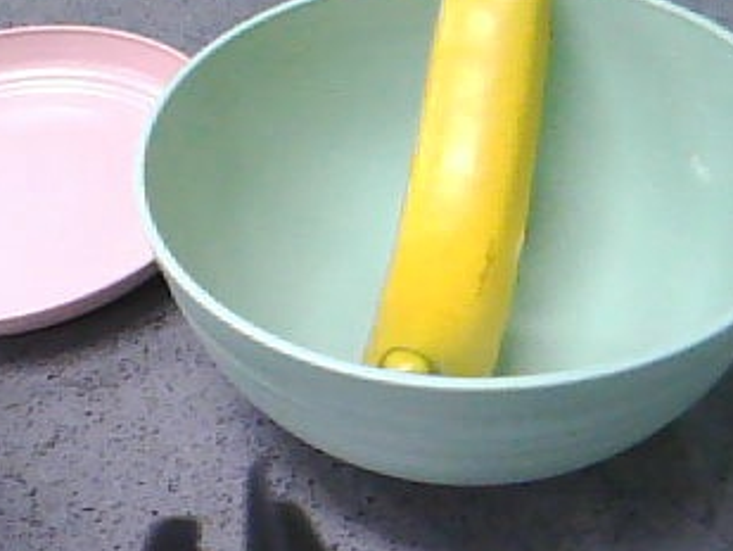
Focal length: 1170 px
1. Could you estimate how far the spot at [648, 492] is from the camera in millimeters? A rough figure will do. Answer in JSON.
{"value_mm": 378}
2. Is the spot at [266, 153] at less than 900 mm from the camera? Answer in JSON.
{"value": true}
3. Tell me if the spot at [264, 400] is farther away than the spot at [110, 293]. Answer in JSON.
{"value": false}
4. What depth would a depth sensor at the camera report for the spot at [314, 385] in millimeters? A rough figure will do. Answer in JSON.
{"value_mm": 294}
5. Camera-to-spot at [209, 250] range in millimeters? A rough figure will do. Answer in JSON.
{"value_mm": 381}
6. Please tell me the depth of the spot at [138, 521] as seen from the camera. Measure in millimeters. A rough figure will do. Answer in JSON.
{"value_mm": 369}
7. Estimate, in the real 3D scene, the distance from the spot at [648, 492] to the spot at [264, 400]. Measure in millimeters. A rough figure will do. Answer in JSON.
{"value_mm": 130}
